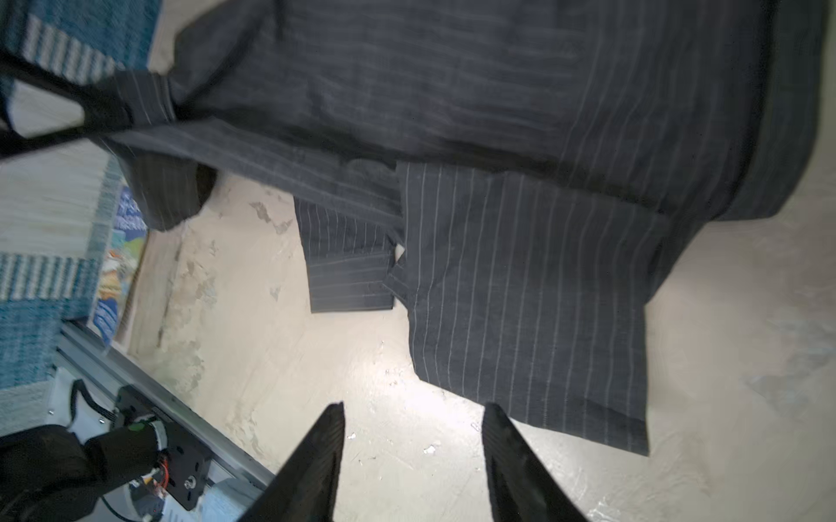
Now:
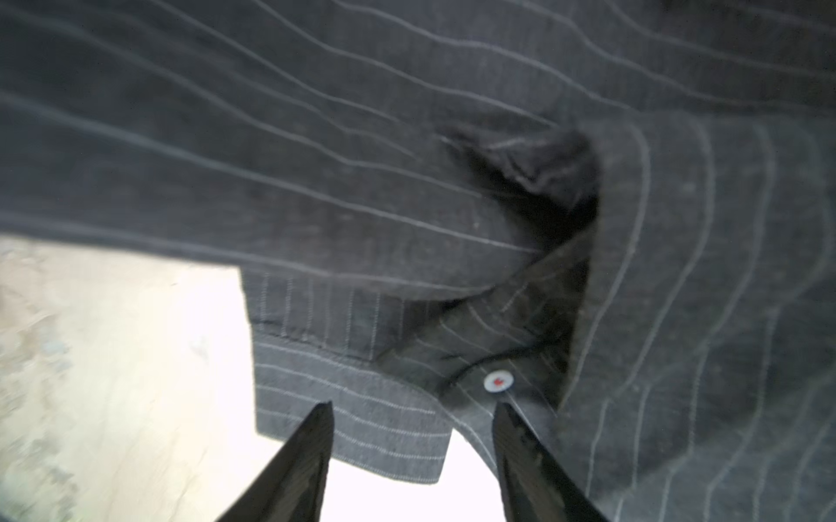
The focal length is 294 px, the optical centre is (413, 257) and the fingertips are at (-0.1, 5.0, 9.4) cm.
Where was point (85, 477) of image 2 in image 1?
[210, 361]
